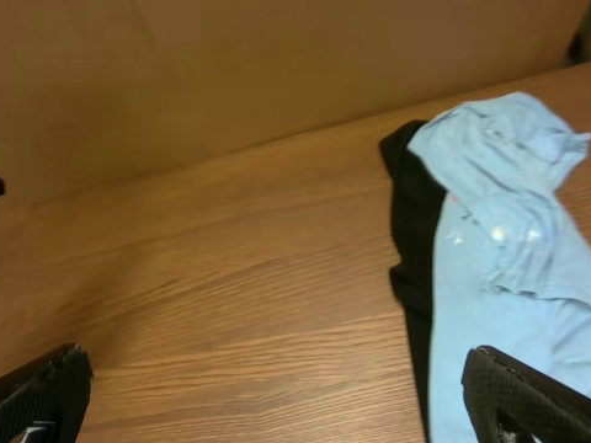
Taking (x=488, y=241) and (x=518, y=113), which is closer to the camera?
(x=488, y=241)

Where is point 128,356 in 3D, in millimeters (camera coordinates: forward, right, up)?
(558, -239, -193)

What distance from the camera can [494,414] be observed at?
0.279 ft

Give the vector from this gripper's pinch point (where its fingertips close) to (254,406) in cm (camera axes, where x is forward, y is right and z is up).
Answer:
(39.4, -4.6, -19.4)

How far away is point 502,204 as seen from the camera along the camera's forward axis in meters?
0.548

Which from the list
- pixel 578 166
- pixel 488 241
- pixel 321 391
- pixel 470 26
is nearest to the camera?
pixel 321 391

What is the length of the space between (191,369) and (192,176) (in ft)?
1.184

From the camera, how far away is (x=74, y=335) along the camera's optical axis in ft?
1.953

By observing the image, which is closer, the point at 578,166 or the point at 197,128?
the point at 578,166

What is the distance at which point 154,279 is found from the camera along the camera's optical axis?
625mm

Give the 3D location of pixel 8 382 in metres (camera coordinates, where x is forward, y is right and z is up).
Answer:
(0.068, -0.051, -0.029)

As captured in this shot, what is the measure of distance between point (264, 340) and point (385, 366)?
159 millimetres

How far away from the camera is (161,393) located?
519 mm

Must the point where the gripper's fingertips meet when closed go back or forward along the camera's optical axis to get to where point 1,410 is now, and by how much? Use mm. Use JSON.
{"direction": "back", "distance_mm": 32}

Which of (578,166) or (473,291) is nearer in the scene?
(473,291)

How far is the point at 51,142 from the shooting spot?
666 millimetres

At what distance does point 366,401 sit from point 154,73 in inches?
21.33

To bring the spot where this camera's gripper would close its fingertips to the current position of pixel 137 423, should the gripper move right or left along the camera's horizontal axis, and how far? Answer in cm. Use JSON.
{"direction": "left", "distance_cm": 19.9}

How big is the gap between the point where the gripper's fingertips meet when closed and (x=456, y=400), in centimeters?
41.9

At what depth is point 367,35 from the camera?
23.96 inches

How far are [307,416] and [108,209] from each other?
519 millimetres

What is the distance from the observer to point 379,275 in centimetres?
55.8

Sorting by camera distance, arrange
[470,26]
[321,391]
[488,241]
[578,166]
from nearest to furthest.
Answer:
[321,391] → [488,241] → [578,166] → [470,26]

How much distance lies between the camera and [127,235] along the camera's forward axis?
2.269 feet

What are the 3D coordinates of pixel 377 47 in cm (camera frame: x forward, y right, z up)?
(62.8, 12.7, 27.3)

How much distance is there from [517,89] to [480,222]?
31.2 centimetres

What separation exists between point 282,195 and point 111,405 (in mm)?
399
